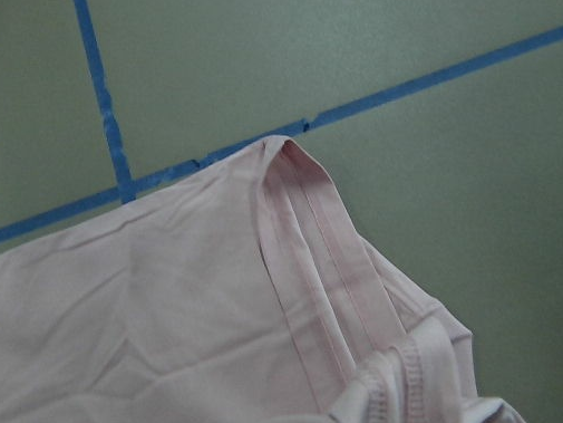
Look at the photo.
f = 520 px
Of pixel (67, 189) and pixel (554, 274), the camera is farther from pixel (67, 189).
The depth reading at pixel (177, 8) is 39 centimetres.
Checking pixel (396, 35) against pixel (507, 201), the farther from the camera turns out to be pixel (396, 35).
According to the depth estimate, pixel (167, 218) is 33 centimetres from the camera.
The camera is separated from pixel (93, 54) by 39 centimetres.
